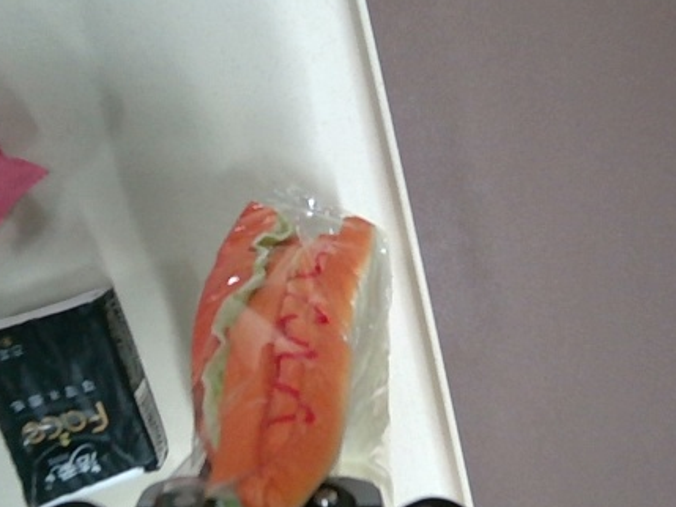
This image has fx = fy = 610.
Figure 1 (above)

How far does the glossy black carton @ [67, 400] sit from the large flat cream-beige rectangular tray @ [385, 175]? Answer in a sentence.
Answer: The distance of the large flat cream-beige rectangular tray @ [385, 175] from the glossy black carton @ [67, 400] is about 5.9 inches.
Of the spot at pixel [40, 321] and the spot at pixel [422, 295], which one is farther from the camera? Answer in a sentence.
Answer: Between the spot at pixel [422, 295] and the spot at pixel [40, 321], the object deeper in the scene is the spot at pixel [422, 295].
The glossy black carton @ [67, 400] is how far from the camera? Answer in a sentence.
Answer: The photo places the glossy black carton @ [67, 400] at a depth of 8.6 inches.
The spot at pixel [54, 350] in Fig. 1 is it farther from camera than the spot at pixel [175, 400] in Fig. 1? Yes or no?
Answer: No.
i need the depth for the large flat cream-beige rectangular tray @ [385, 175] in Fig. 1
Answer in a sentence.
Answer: From the lens, the large flat cream-beige rectangular tray @ [385, 175] in Fig. 1 is about 9.7 inches away.
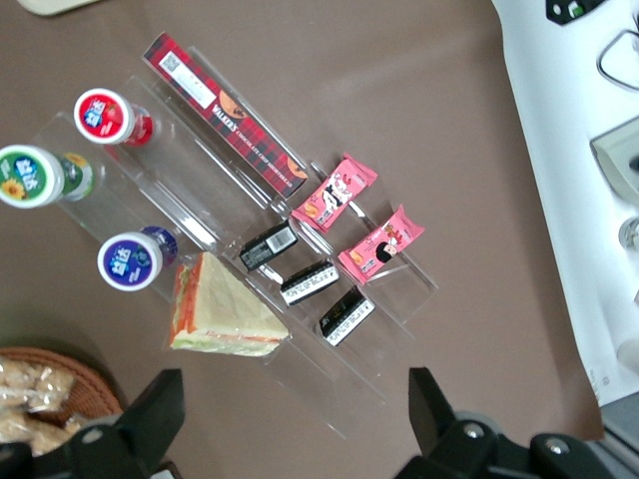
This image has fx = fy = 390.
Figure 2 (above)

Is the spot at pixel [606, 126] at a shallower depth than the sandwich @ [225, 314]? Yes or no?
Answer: No.
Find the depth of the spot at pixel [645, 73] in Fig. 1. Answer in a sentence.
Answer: The spot at pixel [645, 73] in Fig. 1 sits 9.8 inches from the camera.
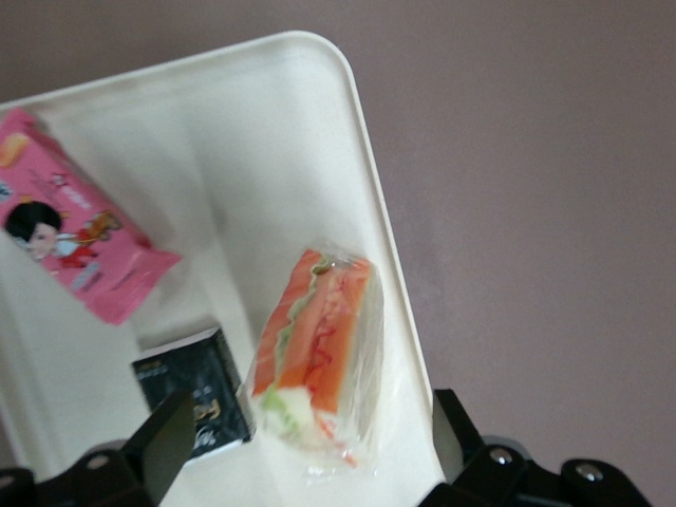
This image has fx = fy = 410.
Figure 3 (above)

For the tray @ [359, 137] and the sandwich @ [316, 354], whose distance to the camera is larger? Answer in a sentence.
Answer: Checking the tray @ [359, 137] against the sandwich @ [316, 354], the farther from the camera turns out to be the tray.
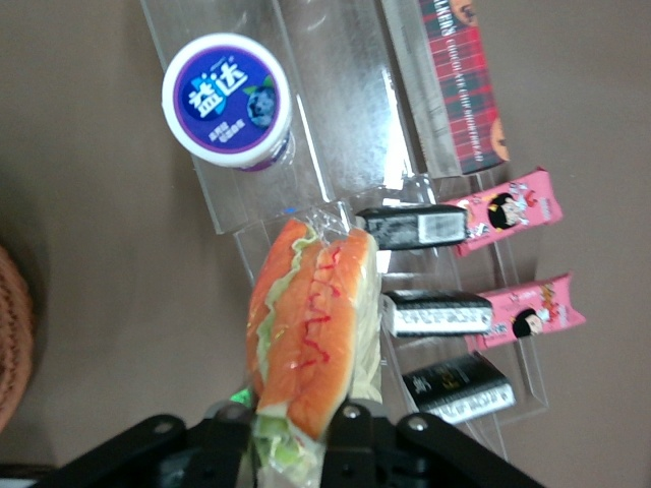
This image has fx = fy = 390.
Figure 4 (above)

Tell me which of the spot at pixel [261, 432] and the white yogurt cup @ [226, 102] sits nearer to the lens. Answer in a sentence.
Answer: In the comparison between the spot at pixel [261, 432] and the white yogurt cup @ [226, 102], the closer to the camera is the spot at pixel [261, 432].
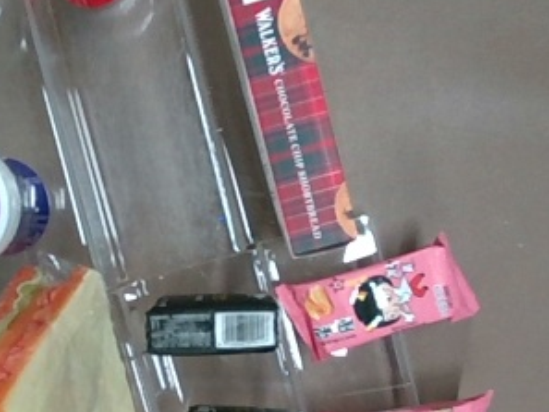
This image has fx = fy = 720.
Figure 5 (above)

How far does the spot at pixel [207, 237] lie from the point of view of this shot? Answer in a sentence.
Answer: Along the camera's viewing axis, the spot at pixel [207, 237] is 20.3 inches out.
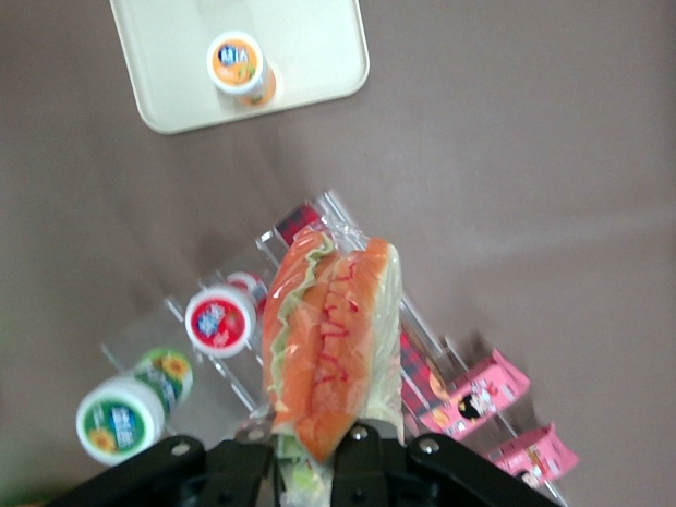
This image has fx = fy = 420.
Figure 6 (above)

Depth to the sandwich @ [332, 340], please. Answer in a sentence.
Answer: The distance from the camera to the sandwich @ [332, 340] is 5.7 inches.
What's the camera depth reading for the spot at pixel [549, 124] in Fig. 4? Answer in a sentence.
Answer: The spot at pixel [549, 124] in Fig. 4 lies at roughly 16.7 inches from the camera.
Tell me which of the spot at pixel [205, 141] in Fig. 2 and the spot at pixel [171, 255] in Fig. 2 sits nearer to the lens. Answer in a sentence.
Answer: Of the spot at pixel [205, 141] in Fig. 2 and the spot at pixel [171, 255] in Fig. 2, the shallower in depth is the spot at pixel [171, 255] in Fig. 2.
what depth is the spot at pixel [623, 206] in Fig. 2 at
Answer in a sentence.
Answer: The spot at pixel [623, 206] in Fig. 2 has a depth from the camera of 25.6 inches.
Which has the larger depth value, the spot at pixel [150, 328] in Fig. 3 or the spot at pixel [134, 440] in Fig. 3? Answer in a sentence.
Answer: Between the spot at pixel [150, 328] in Fig. 3 and the spot at pixel [134, 440] in Fig. 3, the object deeper in the scene is the spot at pixel [150, 328] in Fig. 3.
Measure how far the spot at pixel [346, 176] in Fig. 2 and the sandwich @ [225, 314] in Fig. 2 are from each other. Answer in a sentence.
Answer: The segment joining the spot at pixel [346, 176] in Fig. 2 and the sandwich @ [225, 314] in Fig. 2 has a length of 10.3 inches.
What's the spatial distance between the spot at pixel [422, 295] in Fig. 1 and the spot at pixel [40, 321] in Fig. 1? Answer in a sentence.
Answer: The spot at pixel [422, 295] in Fig. 1 and the spot at pixel [40, 321] in Fig. 1 are 5.8 inches apart.
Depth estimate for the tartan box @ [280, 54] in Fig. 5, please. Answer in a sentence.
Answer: Measured from the camera, the tartan box @ [280, 54] in Fig. 5 is 16.6 inches away.
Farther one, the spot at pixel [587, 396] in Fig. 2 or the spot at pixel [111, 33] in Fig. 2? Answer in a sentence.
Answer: Of the spot at pixel [587, 396] in Fig. 2 and the spot at pixel [111, 33] in Fig. 2, the more distant from the viewpoint is the spot at pixel [587, 396] in Fig. 2.
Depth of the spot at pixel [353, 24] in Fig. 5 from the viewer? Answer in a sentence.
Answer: Looking through the camera, the spot at pixel [353, 24] in Fig. 5 is about 21.3 inches away.
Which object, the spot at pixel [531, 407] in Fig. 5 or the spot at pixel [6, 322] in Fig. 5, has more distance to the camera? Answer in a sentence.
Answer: Of the spot at pixel [531, 407] in Fig. 5 and the spot at pixel [6, 322] in Fig. 5, the one farther from the camera is the spot at pixel [531, 407] in Fig. 5.
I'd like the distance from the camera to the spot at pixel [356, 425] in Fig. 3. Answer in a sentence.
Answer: The range from the camera to the spot at pixel [356, 425] in Fig. 3 is 7.2 inches.
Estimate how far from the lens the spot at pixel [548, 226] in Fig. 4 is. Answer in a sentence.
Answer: The range from the camera to the spot at pixel [548, 226] in Fig. 4 is 17.2 inches.
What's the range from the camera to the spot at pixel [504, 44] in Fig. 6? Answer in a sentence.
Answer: The spot at pixel [504, 44] in Fig. 6 sits 18.4 inches from the camera.
